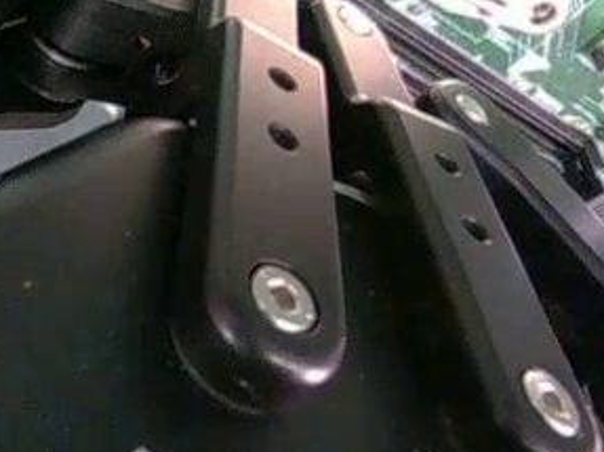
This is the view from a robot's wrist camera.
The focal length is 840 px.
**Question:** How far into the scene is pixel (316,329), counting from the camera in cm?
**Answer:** Pixel (316,329) is at a depth of 6.5 cm.

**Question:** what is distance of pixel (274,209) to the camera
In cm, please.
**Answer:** Judging by eye, pixel (274,209) is 7.3 cm from the camera.

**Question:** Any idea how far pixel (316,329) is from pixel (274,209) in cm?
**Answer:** In the real scene, pixel (316,329) and pixel (274,209) are separated by 1.2 cm, point to point.

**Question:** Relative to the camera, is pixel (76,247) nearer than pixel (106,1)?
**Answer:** yes

